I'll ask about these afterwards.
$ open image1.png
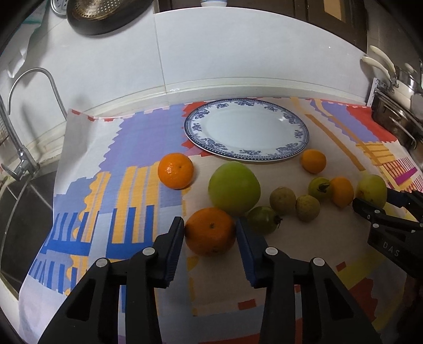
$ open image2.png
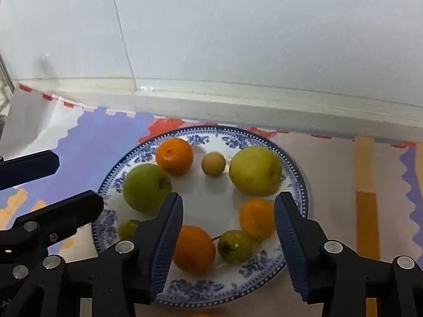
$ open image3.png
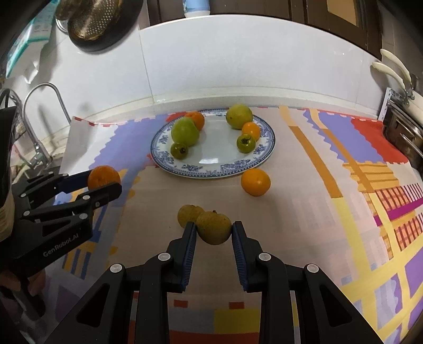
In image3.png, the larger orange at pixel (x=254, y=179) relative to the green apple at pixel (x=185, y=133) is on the right.
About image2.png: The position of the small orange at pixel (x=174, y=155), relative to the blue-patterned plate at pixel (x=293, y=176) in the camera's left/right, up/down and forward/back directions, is 11.9 cm to the left, 2.0 cm up and 0.9 cm forward.
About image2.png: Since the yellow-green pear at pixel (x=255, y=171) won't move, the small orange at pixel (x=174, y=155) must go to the right in the image to meet it.
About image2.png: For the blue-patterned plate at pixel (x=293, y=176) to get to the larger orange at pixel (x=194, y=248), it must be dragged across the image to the left.
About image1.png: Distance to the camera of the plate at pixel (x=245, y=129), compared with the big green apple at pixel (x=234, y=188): farther.
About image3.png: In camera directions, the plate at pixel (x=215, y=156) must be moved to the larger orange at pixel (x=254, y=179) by 4.3 cm to the right, 3.5 cm down and 6.6 cm back.
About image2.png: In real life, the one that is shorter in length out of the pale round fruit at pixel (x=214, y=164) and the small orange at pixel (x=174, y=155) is the pale round fruit.
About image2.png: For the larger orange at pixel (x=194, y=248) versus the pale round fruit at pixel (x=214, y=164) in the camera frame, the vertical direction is down.
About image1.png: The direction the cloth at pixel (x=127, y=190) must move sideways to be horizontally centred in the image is right.
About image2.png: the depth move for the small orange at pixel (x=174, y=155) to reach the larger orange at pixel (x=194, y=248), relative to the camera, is closer
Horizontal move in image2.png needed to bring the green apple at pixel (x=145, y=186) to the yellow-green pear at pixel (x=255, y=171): right.
